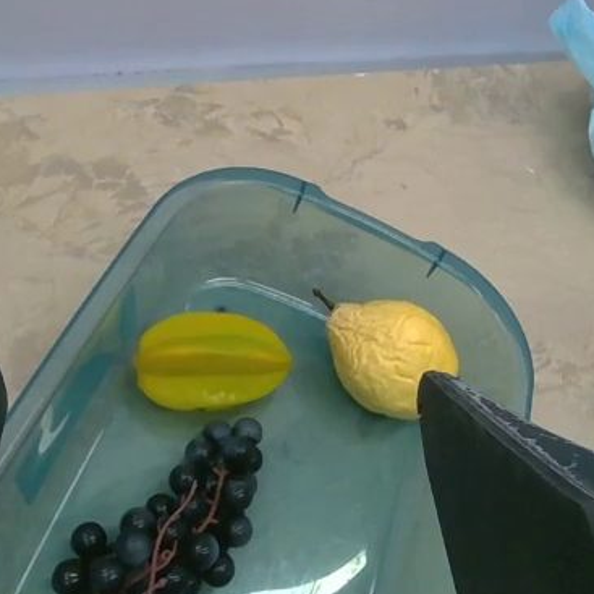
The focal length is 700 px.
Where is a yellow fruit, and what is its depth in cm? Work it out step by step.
Position in the image: (212, 358)
Endpoints: (135, 361), (290, 361)
Size in pixels = 290 − 135 = 155 px
Real size ≈ 9.6 cm
Distance from the camera = focal length × real size ÷ size in pixels = 700 × 9.6 ÷ 155 = 43.4 cm
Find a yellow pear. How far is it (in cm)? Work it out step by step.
Position in the image: (389, 340)
Endpoints: (330, 351), (459, 366)
Size in pixels = √((459 − 330)² + (366 − 351)²) = 130 px
Real size ≈ 8.0 cm
Distance from the camera = focal length × real size ÷ size in pixels = 700 × 8.0 ÷ 130 = 43.1 cm
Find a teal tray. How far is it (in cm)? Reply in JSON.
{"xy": [246, 240], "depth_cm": 46.9}
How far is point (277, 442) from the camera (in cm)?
44.0
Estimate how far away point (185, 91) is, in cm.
60.3
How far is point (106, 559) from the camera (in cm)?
34.4
